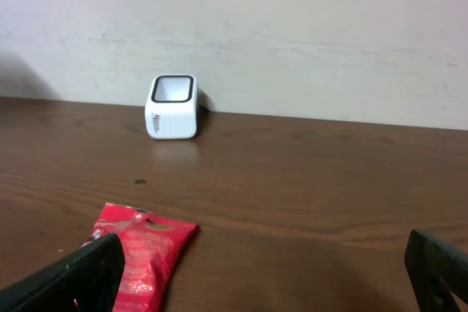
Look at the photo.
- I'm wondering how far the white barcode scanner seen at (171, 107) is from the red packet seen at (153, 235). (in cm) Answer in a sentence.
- The straight-line distance between the red packet seen at (153, 235) and the white barcode scanner seen at (171, 107) is 26.6 centimetres.
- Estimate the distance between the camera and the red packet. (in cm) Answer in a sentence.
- As far as I can tell, the red packet is 27.1 centimetres from the camera.
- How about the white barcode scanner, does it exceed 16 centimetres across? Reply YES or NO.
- NO
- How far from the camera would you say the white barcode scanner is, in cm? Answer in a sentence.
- In this image, the depth of the white barcode scanner is roughly 47.8 centimetres.
